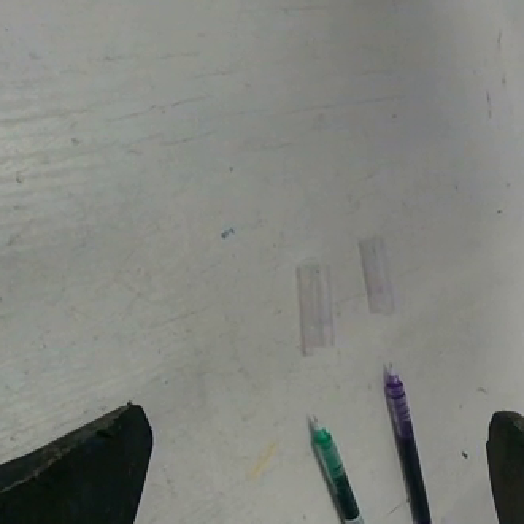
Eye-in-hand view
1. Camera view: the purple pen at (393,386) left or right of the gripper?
right
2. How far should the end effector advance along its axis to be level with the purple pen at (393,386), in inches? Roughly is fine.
~5 inches
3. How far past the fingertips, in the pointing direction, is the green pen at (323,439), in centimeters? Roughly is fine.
~9 centimeters
